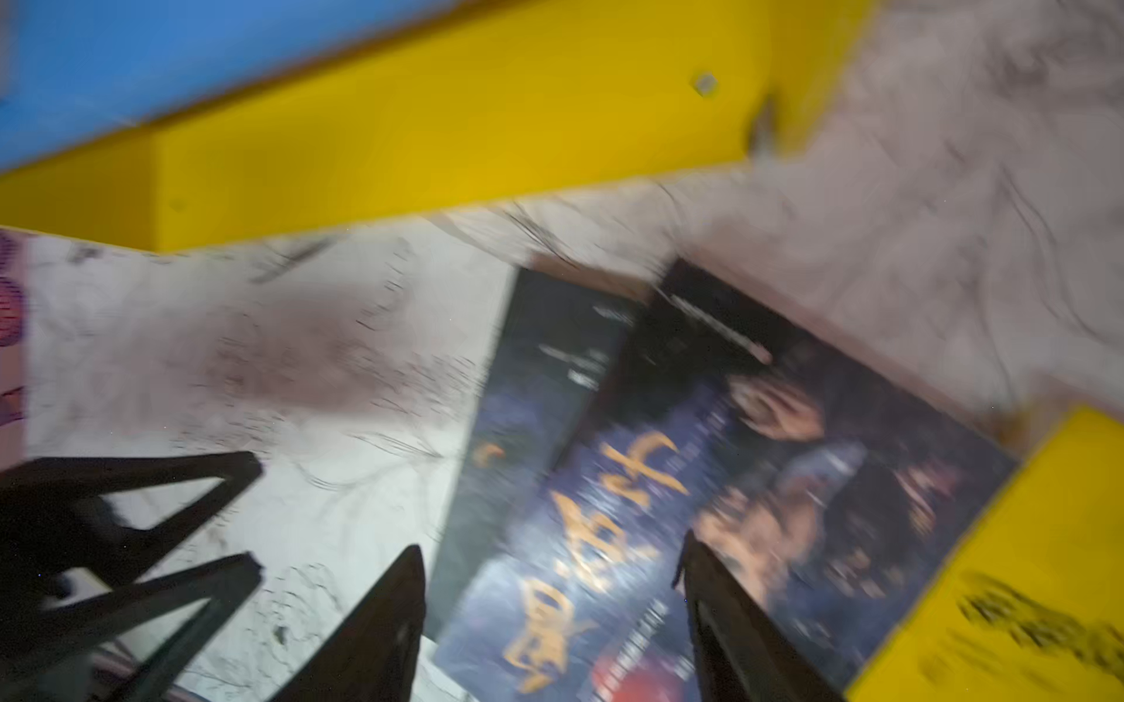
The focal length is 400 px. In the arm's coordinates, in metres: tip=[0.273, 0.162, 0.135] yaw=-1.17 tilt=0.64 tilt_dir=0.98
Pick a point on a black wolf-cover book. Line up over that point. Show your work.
Black wolf-cover book: pixel (743, 437)
Where the gripper would land: (625, 471)
Error right in the picture ≈ 0.050 m
Error up in the picture ≈ 0.016 m
Picture right, in the arm's axes = (cos(yaw), sin(yaw)) = (cos(-1.17), sin(-1.17)) = (0.390, -0.921)
Picture up, in the arm's axes = (-sin(yaw), cos(yaw)) = (0.921, 0.390)
Move = error right * picture right + error up * picture up = 0.050 * (0.390, -0.921) + 0.016 * (0.921, 0.390) = (0.034, -0.040) m
Target = tip + move = (0.273, 0.162) + (0.034, -0.040) = (0.307, 0.122) m
Distance to move = sqrt(0.034^2 + (-0.040)^2) = 0.052 m
Lined up to begin with (within 0.02 m)? 0.052 >= 0.02, so no
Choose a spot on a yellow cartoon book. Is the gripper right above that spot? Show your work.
Yellow cartoon book: pixel (1013, 630)
Where the gripper would land: (625, 471)
Error right in the picture ≈ 0.140 m
Error up in the picture ≈ -0.049 m
Picture right, in the arm's axes = (cos(yaw), sin(yaw)) = (cos(-1.17), sin(-1.17)) = (0.390, -0.921)
Picture up, in the arm's axes = (-sin(yaw), cos(yaw)) = (0.921, 0.390)
Move = error right * picture right + error up * picture up = 0.140 * (0.390, -0.921) + (-0.049) * (0.921, 0.390) = (0.009, -0.148) m
Target = tip + move = (0.273, 0.162) + (0.009, -0.148) = (0.282, 0.014) m
Distance to move = sqrt(0.009^2 + (-0.148)^2) = 0.148 m
Lined up (within 0.02 m)? 0.148 >= 0.02, so no
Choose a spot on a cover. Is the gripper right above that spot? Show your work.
Cover: pixel (568, 325)
Where the gripper would land: (625, 471)
Error right in the picture ≈ -0.033 m
Error up in the picture ≈ 0.065 m
Picture right, in the arm's axes = (cos(yaw), sin(yaw)) = (cos(-1.17), sin(-1.17)) = (0.390, -0.921)
Picture up, in the arm's axes = (-sin(yaw), cos(yaw)) = (0.921, 0.390)
Move = error right * picture right + error up * picture up = -0.033 * (0.390, -0.921) + 0.065 * (0.921, 0.390) = (0.047, 0.056) m
Target = tip + move = (0.273, 0.162) + (0.047, 0.056) = (0.320, 0.218) m
Distance to move = sqrt(0.047^2 + 0.056^2) = 0.073 m
Lined up (within 0.02 m)? 0.073 >= 0.02, so no
